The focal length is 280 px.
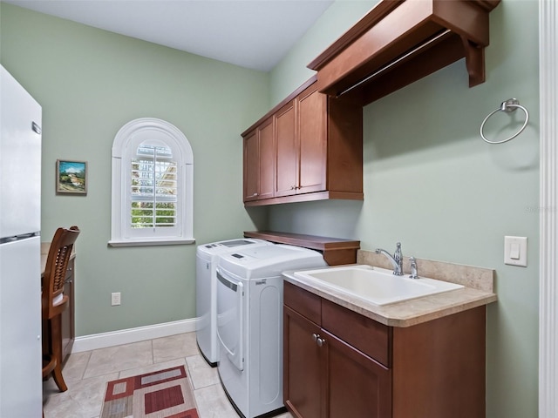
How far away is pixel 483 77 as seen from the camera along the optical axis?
1.26 meters

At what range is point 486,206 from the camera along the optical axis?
1.26 m

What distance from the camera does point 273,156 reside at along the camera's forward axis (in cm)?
253

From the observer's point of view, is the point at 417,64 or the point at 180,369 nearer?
the point at 417,64

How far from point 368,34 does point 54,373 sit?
9.31 feet

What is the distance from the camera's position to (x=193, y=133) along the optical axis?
2992mm

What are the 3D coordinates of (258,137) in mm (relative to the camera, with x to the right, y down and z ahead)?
(-211, -740, 2844)

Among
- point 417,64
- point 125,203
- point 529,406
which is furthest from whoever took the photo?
point 125,203

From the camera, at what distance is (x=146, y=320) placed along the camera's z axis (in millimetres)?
2770

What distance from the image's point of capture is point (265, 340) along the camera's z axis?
1676mm

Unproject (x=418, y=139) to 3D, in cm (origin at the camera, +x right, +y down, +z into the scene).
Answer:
(79, -39, 157)

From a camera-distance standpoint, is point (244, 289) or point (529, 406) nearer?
point (529, 406)

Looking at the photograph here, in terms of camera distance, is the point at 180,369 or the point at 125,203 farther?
the point at 125,203

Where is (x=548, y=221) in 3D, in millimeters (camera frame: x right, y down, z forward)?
(1025, 48, 1050)

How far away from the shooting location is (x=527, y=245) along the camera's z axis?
1126 mm

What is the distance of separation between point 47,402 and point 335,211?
239 centimetres

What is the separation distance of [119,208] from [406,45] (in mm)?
2644

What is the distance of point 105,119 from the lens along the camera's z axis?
103 inches

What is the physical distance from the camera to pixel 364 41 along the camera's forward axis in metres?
1.39

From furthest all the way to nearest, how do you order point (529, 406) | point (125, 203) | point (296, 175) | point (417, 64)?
point (125, 203), point (296, 175), point (417, 64), point (529, 406)

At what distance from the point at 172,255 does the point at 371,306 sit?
2.33m

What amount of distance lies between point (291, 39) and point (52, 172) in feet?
8.33

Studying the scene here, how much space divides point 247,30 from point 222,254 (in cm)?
211
